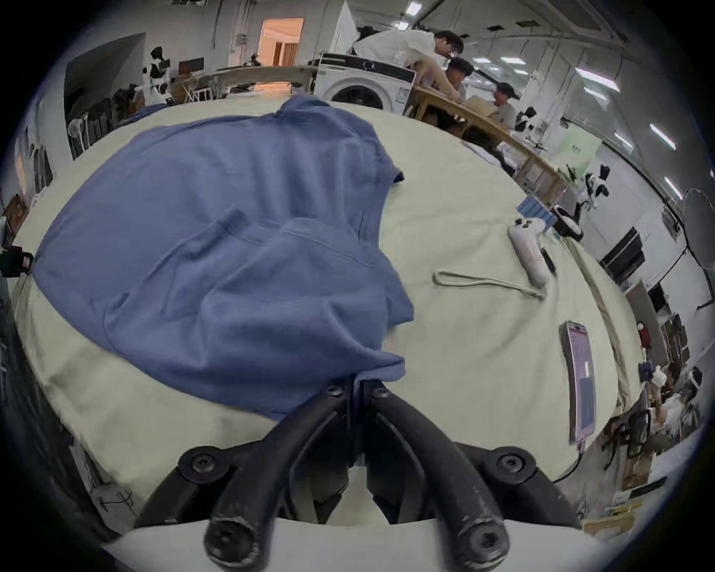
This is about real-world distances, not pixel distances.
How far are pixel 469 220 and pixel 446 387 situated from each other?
0.736ft

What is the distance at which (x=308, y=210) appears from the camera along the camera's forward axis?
0.178m

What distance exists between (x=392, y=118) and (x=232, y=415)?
0.865 metres

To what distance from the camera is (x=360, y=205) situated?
206 mm

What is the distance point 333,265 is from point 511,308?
0.619 ft

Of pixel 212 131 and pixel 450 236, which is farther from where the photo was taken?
pixel 212 131

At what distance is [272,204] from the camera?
6.89 inches

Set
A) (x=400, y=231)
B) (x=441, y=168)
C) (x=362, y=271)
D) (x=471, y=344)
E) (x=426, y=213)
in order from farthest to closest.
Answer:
(x=441, y=168), (x=426, y=213), (x=400, y=231), (x=471, y=344), (x=362, y=271)

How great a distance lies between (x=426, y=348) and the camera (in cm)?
14.0

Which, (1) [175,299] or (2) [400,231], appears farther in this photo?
(2) [400,231]

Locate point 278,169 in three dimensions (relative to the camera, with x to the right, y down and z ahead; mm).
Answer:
(-89, -131, 205)

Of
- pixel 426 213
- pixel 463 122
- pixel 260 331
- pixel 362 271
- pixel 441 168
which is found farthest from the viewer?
pixel 463 122

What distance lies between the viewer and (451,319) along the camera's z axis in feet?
0.518

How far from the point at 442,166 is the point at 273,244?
0.398m

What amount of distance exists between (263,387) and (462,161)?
62.2 centimetres

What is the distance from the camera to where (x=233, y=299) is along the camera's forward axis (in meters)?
0.109

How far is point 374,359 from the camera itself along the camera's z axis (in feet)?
0.331

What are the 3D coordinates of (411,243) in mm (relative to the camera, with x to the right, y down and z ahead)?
(52, -41, 196)

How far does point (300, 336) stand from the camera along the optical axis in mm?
99

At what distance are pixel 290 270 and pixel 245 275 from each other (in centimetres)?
2.8

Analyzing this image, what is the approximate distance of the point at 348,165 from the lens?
0.227m

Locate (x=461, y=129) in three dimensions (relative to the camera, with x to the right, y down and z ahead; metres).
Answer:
(1.010, -1.514, 1.511)

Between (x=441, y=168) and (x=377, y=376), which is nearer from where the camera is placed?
(x=377, y=376)
